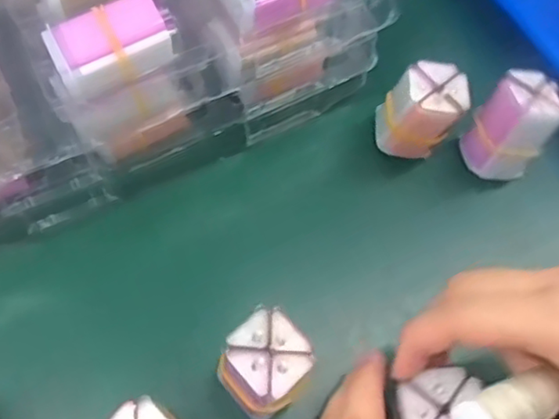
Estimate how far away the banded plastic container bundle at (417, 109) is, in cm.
35.6
